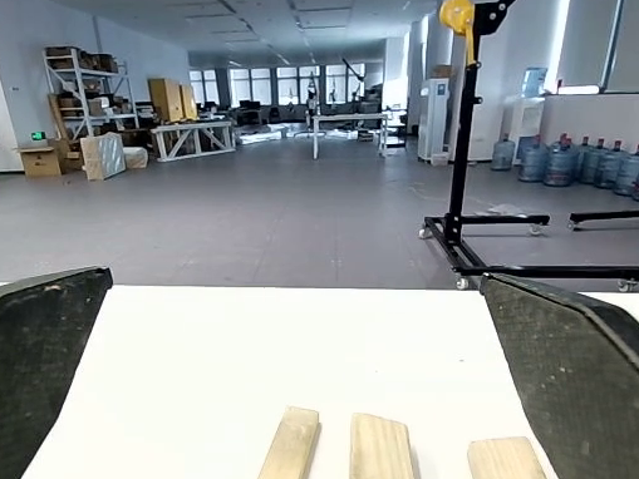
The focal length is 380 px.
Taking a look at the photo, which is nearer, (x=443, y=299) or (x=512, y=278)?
(x=512, y=278)

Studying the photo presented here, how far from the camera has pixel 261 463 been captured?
246mm

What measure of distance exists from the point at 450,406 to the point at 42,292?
29.4cm

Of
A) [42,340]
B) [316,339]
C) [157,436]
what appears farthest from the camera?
[316,339]

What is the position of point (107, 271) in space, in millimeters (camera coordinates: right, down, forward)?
(-53, 8, 92)

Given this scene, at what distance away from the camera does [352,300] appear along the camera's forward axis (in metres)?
0.450

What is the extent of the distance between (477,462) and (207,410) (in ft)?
0.627

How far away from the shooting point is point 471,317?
1.349ft

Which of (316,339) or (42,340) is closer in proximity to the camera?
(42,340)

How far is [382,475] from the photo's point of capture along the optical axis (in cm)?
22.0

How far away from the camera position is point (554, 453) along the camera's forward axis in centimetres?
7.0

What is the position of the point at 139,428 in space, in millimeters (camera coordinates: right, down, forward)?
(-132, 139, 273)

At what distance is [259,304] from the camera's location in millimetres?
443

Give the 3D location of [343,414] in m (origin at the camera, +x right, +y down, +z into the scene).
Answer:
(0.018, 0.133, 0.286)

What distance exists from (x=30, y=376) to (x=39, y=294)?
0.049 feet

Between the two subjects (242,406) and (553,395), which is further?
(242,406)

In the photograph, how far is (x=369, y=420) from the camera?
0.844 feet

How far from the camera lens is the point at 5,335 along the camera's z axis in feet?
0.200

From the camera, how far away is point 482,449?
23.6 cm

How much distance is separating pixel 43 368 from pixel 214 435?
230 millimetres

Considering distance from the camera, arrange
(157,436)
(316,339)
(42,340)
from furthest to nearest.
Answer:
(316,339), (157,436), (42,340)

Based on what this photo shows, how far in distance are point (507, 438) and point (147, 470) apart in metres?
0.231

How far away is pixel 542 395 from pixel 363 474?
7.26 inches
